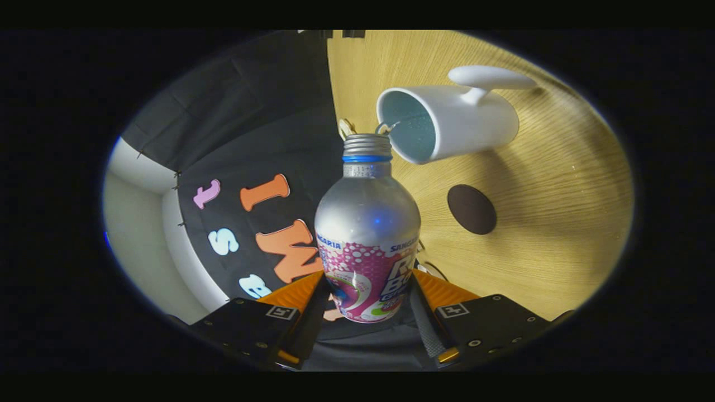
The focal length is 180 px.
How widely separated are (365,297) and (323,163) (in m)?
0.623

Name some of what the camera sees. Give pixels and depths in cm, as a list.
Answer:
- silver aluminium juice bottle [367,234]: 8.5 cm
- dark round coaster [471,209]: 18.3 cm
- white ceramic cup [447,120]: 7.8 cm

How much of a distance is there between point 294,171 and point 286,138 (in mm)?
154

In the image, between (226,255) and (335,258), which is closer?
(335,258)

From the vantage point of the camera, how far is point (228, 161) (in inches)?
23.18

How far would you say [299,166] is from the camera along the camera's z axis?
2.101 ft

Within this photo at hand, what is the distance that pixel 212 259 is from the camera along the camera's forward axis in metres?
0.628

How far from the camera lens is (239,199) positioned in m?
0.618

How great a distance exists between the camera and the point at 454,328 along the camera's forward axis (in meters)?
0.052

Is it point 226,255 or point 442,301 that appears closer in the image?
point 442,301

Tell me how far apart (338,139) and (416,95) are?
24.66 inches

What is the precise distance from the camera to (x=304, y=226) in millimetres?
662

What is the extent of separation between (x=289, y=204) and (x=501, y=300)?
68.6 centimetres

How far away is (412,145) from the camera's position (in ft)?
0.364

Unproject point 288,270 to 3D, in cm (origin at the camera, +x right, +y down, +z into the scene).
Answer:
(-29.8, 29.2, 66.9)

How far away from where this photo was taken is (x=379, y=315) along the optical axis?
0.116m

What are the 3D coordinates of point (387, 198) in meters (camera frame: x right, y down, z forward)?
(0.013, -0.006, 0.090)

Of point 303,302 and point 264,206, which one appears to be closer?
point 303,302
